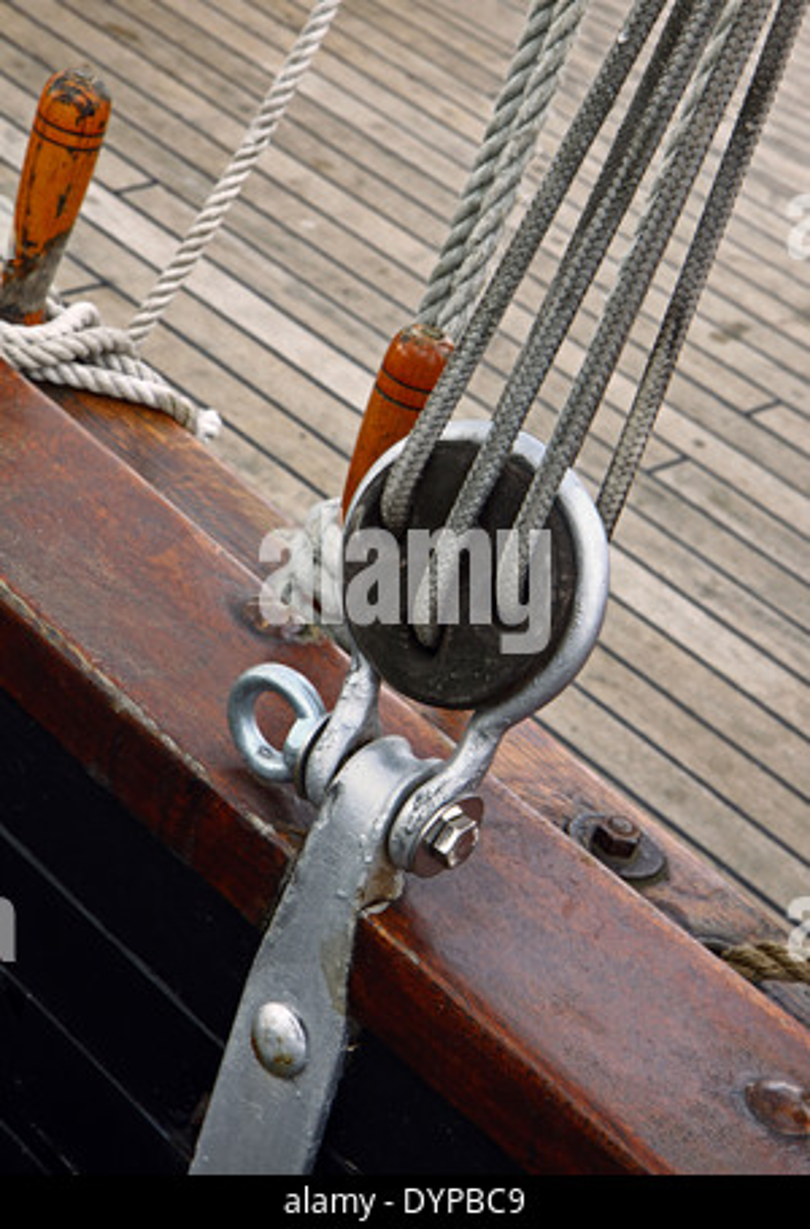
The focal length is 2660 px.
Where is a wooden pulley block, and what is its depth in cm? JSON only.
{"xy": [479, 595], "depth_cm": 139.5}
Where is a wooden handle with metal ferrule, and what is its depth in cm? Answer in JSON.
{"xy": [398, 398], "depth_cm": 158.6}
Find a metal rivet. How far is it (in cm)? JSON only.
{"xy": [279, 1041], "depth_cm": 144.7}
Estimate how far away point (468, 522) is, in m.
1.396
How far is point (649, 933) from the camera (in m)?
1.463
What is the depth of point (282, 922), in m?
1.443
